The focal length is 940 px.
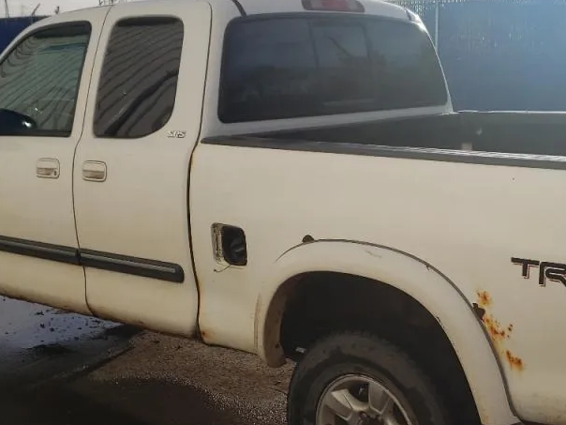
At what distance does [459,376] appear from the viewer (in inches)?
129

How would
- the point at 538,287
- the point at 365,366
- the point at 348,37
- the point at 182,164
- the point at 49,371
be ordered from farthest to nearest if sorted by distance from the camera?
1. the point at 49,371
2. the point at 348,37
3. the point at 182,164
4. the point at 365,366
5. the point at 538,287

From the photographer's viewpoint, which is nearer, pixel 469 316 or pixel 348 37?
pixel 469 316

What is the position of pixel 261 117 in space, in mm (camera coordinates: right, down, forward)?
(-90, -421, 4310)

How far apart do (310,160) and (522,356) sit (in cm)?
107

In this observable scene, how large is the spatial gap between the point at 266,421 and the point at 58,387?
135 cm

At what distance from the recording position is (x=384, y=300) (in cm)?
352

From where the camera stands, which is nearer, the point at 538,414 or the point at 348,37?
the point at 538,414

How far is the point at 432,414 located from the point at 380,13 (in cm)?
247

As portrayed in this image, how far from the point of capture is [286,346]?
399 cm

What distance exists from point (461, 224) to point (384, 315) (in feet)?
2.11

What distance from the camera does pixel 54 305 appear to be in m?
4.94

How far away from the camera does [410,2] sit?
708 inches

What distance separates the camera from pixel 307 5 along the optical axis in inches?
180

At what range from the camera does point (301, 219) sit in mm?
3531

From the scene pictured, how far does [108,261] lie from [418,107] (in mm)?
1874

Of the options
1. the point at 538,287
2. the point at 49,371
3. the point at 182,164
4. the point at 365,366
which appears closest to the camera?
the point at 538,287

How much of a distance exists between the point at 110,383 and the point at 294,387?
2.15 metres

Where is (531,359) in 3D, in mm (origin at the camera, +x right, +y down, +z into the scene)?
(790, 466, 2923)

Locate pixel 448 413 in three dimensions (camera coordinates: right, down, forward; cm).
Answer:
(57, 69, 320)

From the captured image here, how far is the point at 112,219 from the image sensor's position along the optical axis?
438 centimetres

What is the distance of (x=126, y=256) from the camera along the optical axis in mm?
4351

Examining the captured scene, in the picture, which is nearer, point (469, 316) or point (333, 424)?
point (469, 316)
